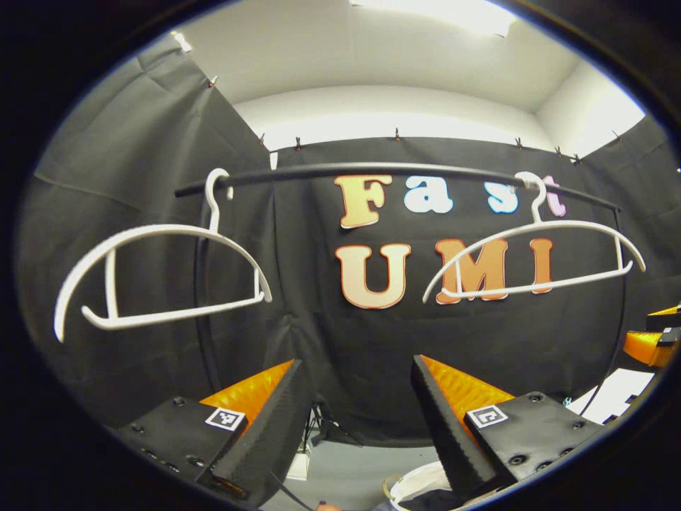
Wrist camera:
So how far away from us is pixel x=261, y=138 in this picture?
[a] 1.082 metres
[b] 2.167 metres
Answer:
a
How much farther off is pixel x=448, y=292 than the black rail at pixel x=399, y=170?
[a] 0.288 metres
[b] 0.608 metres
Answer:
b
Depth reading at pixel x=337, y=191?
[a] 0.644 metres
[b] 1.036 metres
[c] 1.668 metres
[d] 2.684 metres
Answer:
b
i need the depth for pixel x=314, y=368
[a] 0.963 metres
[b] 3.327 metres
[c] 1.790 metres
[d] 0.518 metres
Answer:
a
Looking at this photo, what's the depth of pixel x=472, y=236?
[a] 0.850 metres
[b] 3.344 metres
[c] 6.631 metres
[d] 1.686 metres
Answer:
a
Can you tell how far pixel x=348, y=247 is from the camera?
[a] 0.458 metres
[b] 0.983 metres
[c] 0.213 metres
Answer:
b
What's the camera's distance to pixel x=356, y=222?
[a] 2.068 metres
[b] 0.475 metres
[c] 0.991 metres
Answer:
c
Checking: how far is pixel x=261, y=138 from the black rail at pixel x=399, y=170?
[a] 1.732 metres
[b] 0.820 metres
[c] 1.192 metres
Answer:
c
